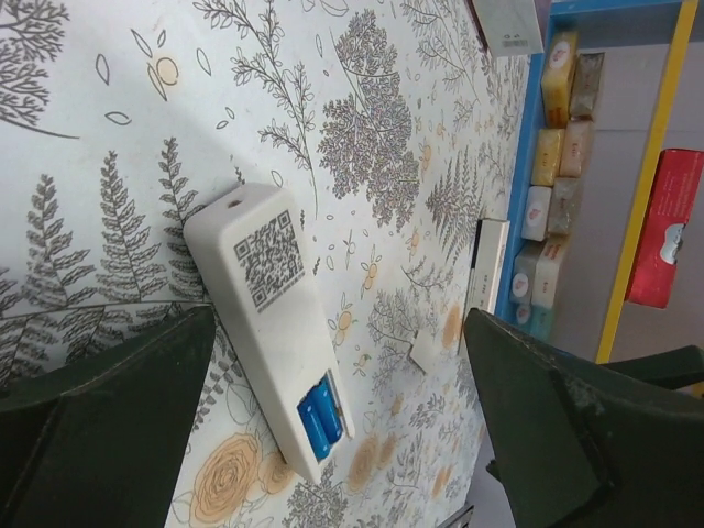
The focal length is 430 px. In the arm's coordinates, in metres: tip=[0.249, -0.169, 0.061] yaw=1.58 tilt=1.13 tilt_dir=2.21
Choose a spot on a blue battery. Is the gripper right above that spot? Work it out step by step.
Blue battery: pixel (321, 395)
Going straight down, the gripper lands at: (286, 306)
Error right in the picture ≈ 0.025 m
Error up in the picture ≈ -0.053 m
Picture right, in the arm's axes = (cos(yaw), sin(yaw)) = (cos(1.58), sin(1.58)) = (-0.009, 1.000)
Picture up, in the arm's axes = (-sin(yaw), cos(yaw)) = (-1.000, -0.009)
Move = error right × picture right + error up × picture up = 0.025 × (-0.009, 1.000) + (-0.053) × (-1.000, -0.009) = (0.053, 0.025) m
Goal = tip + move = (0.249, -0.169) + (0.053, 0.025) = (0.302, -0.144) m
Distance to move = √(0.053² + 0.025²) = 0.059 m
Lined up (within 0.02 m)? 0.059 ≥ 0.02, so no
